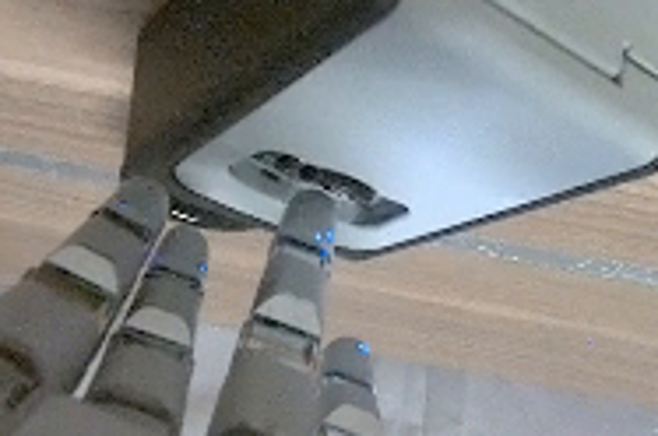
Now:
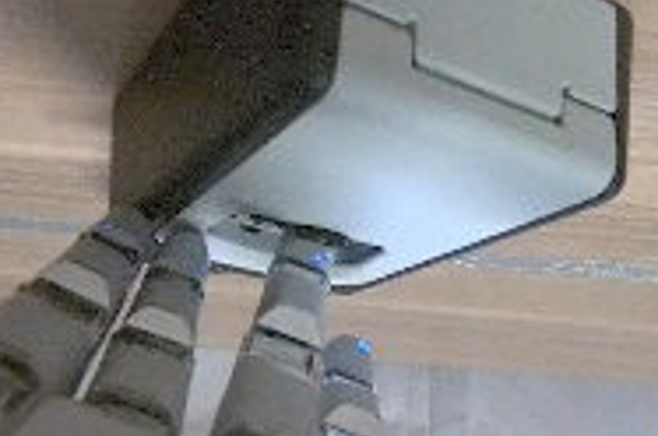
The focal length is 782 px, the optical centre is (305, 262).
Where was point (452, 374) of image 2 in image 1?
[449, 375]
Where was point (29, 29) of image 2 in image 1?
out of view
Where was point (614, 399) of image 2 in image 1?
[612, 417]
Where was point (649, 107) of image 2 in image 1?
out of view
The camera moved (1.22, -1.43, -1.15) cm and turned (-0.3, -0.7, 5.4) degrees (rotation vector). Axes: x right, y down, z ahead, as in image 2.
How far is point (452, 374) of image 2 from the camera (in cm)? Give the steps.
Match in image 1: (449, 375)
Lens distortion: small, but non-square pixels can throw off triangulation
Estimated depth ≈ 59.5 cm
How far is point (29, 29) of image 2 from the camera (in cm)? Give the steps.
Match in image 1: out of view, so can't triangulate
Estimated depth ≈ 20.1 cm
